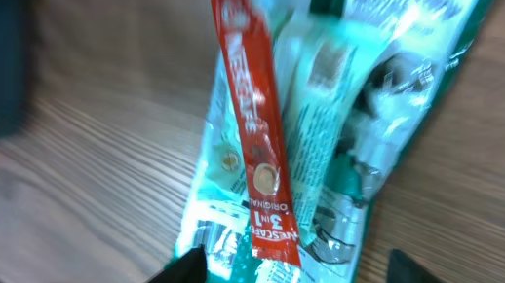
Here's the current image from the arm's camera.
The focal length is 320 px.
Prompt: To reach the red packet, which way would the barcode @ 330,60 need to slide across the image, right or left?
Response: left

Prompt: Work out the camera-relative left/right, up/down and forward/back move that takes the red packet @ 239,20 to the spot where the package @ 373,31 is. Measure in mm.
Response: 64 right, then 1 down, then 11 forward

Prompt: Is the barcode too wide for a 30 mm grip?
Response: no

